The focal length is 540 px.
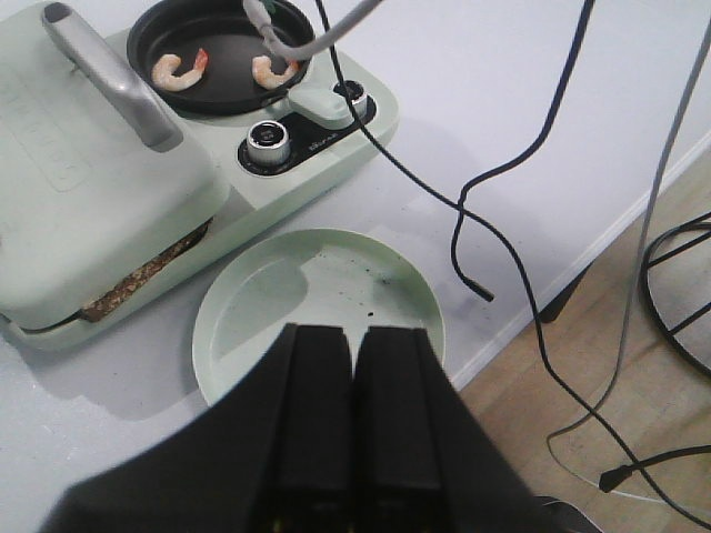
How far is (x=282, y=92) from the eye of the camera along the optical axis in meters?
0.475

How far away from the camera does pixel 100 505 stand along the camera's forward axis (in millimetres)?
61

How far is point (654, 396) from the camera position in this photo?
1.264m

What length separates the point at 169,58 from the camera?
50.4 centimetres

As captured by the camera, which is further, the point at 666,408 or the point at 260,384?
the point at 666,408

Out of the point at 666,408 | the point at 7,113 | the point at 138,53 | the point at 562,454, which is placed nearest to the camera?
the point at 7,113

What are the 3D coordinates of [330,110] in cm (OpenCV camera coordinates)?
(-2.0, -10.1, 41.9)

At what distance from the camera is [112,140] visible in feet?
1.217

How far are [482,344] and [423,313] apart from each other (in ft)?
0.168

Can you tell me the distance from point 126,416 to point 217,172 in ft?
0.594

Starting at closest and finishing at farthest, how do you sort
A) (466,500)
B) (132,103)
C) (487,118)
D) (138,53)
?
(466,500) < (132,103) < (138,53) < (487,118)

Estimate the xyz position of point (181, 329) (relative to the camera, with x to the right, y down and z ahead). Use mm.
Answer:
(-134, 67, 418)

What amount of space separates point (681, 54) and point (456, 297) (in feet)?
1.461

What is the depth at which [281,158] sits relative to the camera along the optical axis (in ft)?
1.419

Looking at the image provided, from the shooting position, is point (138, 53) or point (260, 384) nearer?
point (260, 384)

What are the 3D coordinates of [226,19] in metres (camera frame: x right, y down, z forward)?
(-0.130, -0.222, 0.546)

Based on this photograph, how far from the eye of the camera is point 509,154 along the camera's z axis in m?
0.539

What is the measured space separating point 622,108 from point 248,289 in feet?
1.443

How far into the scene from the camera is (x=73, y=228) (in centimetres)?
34.0

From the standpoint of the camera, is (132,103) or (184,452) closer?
(184,452)

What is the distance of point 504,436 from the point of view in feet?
3.834

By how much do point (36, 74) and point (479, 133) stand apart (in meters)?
0.390

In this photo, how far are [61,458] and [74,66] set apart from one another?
27.7cm
